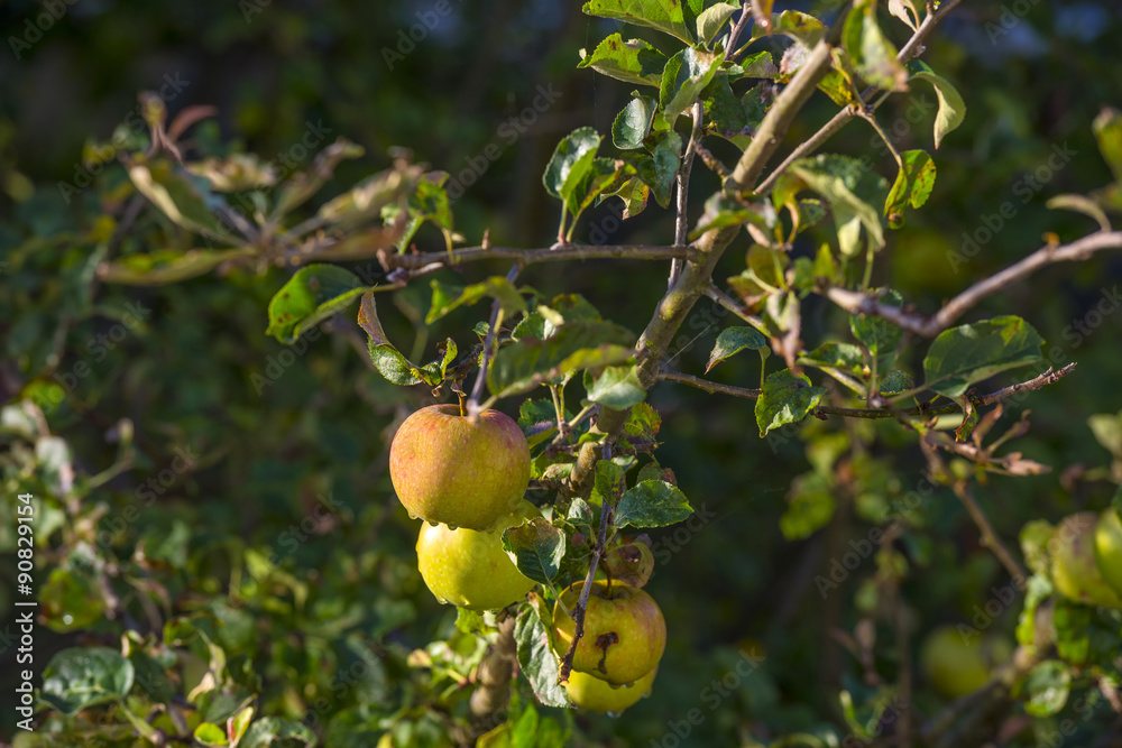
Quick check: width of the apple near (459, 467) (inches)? I'd say 3.0 in.
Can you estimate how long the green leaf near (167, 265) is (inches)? It's 2.7 in long.
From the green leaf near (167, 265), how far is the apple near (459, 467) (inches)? Close to 7.5 in.
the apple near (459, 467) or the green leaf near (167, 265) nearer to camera The green leaf is nearer.
